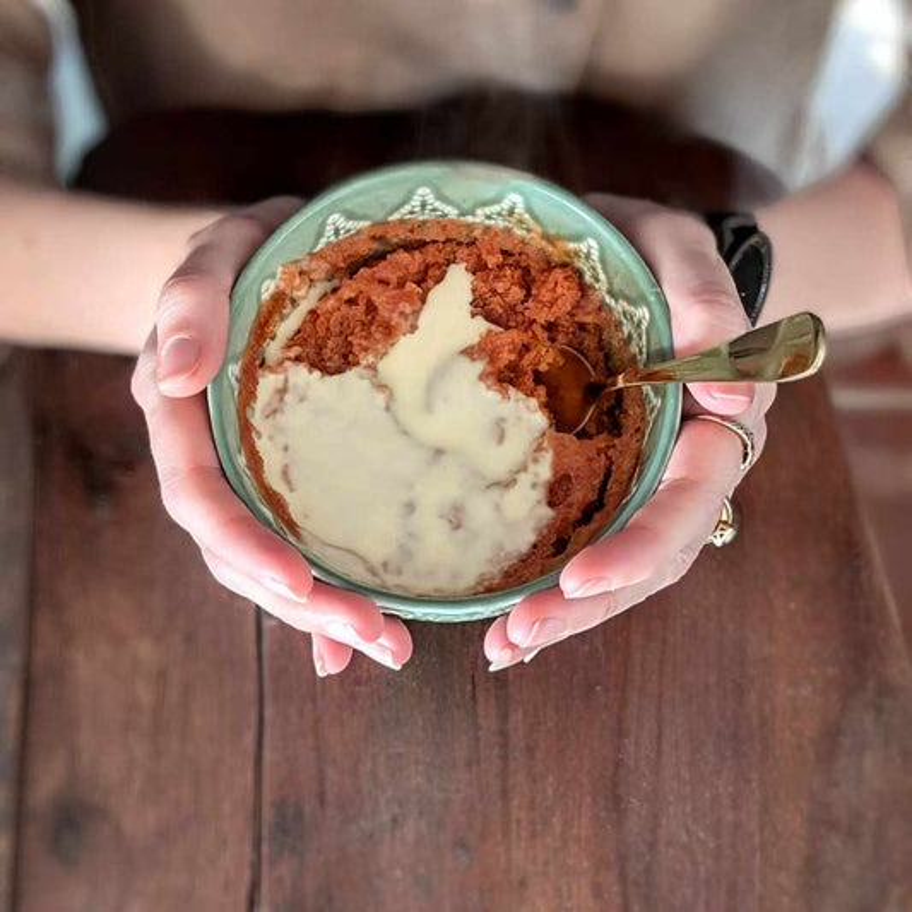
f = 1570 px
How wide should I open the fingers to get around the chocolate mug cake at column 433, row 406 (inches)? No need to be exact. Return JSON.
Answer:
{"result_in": 4}
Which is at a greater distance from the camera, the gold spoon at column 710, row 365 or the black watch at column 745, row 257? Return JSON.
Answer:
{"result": "black watch"}
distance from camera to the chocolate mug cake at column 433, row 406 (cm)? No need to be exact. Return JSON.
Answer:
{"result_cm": 43}
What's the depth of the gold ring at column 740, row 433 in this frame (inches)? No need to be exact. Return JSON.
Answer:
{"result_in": 17}
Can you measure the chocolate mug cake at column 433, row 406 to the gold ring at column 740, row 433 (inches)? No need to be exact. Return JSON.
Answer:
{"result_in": 3}
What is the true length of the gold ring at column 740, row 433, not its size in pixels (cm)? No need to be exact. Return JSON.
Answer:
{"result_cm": 2}
